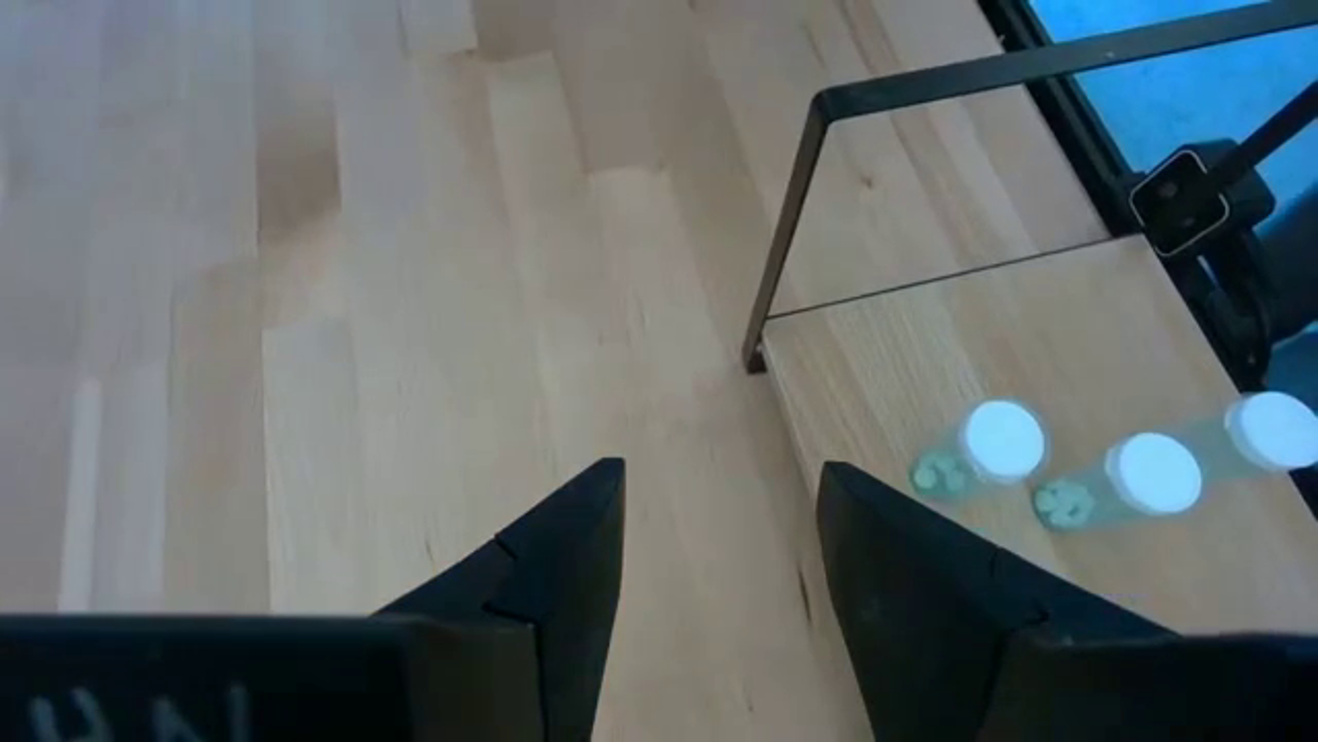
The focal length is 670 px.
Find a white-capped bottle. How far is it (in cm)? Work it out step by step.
Location: (1251, 442)
Edge pixels: (1240, 399), (1250, 475)
Size in the image = √((1250 − 1240)² + (475 − 399)²) = 77 px
Real size ≈ 2.7 cm
Depth = focal length × real size / size in the image = 670 × 2.7 / 77 = 23.5 cm
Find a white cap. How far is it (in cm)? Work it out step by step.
Location: (1156, 475)
Edge pixels: (1108, 474), (1201, 474)
Size in the image = 1201 − 1108 = 93 px
Real size ≈ 2.9 cm
Depth = focal length × real size / size in the image = 670 × 2.9 / 93 = 20.9 cm
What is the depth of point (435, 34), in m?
0.430
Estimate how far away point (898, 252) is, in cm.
37.2
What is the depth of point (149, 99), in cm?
40.9
